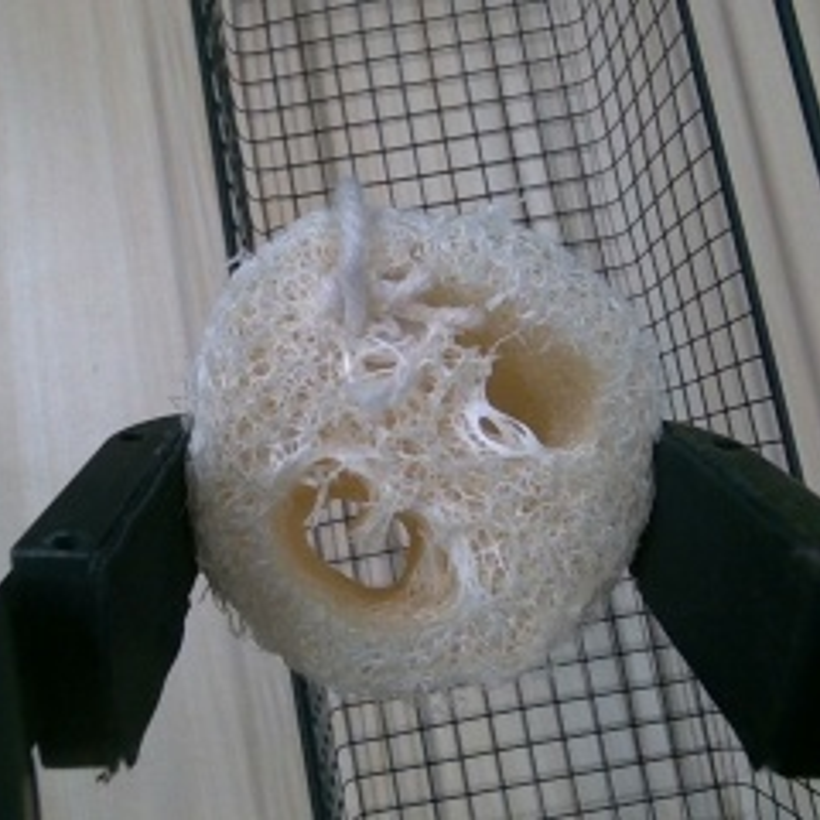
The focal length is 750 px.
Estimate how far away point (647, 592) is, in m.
0.092
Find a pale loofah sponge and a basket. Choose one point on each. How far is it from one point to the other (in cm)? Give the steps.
Pale loofah sponge: pixel (428, 387), depth ≈ 8.5 cm
Basket: pixel (517, 107), depth ≈ 30.1 cm
Gap in the image plane ≈ 13.5 cm
Depth gap = 30.1 - 8.5 = 21.6 cm
Distance = √(gap in the image plane² + depth gap²) = √(13.5² + 21.6²) = 25.5 cm
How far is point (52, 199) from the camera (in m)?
0.300
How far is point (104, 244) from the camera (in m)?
0.298
